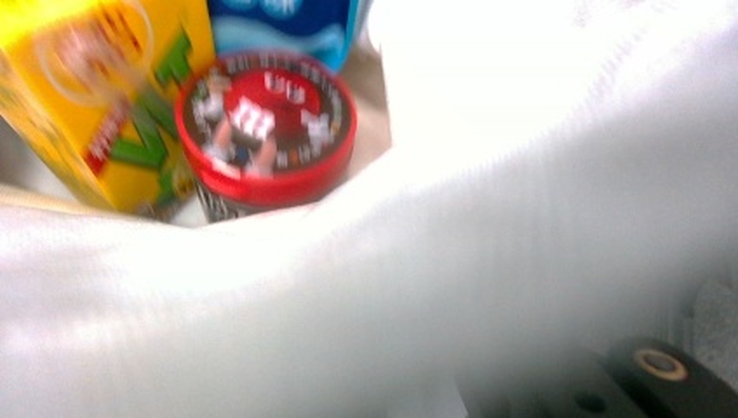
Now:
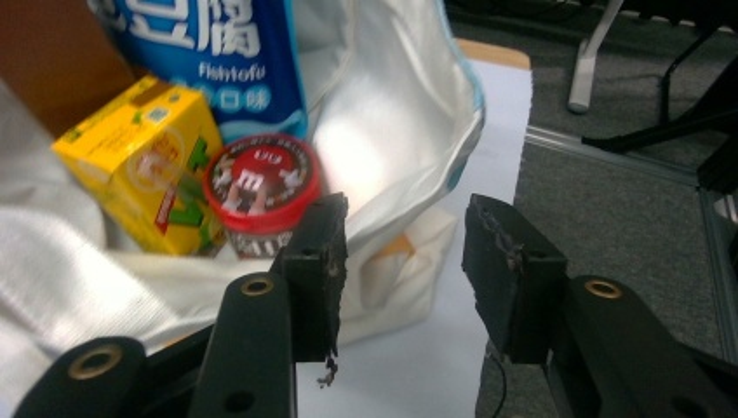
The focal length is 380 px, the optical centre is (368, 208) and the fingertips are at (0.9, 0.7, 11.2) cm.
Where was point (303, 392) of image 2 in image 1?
out of view
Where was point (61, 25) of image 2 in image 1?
out of view
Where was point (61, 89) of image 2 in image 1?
out of view
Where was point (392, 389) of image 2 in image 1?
out of view
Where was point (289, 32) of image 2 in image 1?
out of view
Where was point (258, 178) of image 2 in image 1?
[266, 118]
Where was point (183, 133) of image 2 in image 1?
[153, 14]
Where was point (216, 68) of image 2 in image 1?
out of view
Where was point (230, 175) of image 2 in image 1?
[222, 103]
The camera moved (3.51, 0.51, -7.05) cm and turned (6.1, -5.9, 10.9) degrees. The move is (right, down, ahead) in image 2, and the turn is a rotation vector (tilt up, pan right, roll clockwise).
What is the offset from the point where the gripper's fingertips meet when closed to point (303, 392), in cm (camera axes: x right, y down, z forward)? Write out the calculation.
Same point in image 1: out of view, so can't triangulate
Depth by eye ≈ 21.4 cm
Right of the camera = (x − centre x) × depth / focal length = (303 − 368) × 21.4 / 380 = -3.7 cm
Down from the camera = (y − centre y) × depth / focal length = (392 − 208) × 21.4 / 380 = 10.4 cm
From the fingertips = (right, down, depth) − fingertips = (-3.7, 10.4, 21.4) − (0.9, 0.7, 11.2) = (-4.6, 9.7, 10.2) cm
Between the fingers? no
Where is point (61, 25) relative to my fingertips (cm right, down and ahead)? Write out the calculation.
Same point in image 1: out of view, so can't triangulate
Depth by eye ≈ 17.6 cm
Right of the camera = (x − centre x) × depth / focal length = (61 − 368) × 17.6 / 380 = -14.2 cm
Down from the camera = (y − centre y) × depth / focal length = (25 − 208) × 17.6 / 380 = -8.5 cm
From the fingertips = (right, down, depth) − fingertips = (-14.2, -8.5, 17.6) − (0.9, 0.7, 11.2) = (-15.1, -9.2, 6.4) cm
Between the fingers? no
